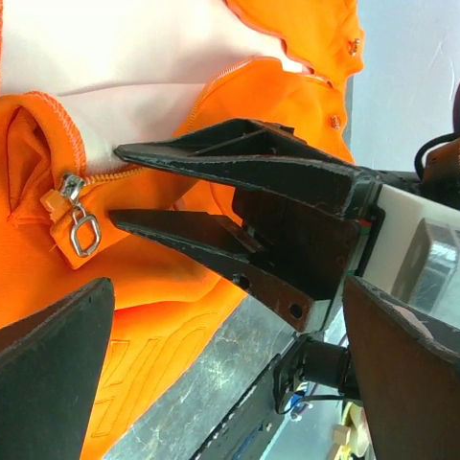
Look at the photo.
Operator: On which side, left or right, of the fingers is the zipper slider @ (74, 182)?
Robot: Left, that's it.
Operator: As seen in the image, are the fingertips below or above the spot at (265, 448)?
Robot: In the image, the fingertips are above the spot at (265, 448).
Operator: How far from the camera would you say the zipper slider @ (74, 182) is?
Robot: About 194 mm.
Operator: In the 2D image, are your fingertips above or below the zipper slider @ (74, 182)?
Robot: The fingertips appear below the zipper slider @ (74, 182) in the 2D image.
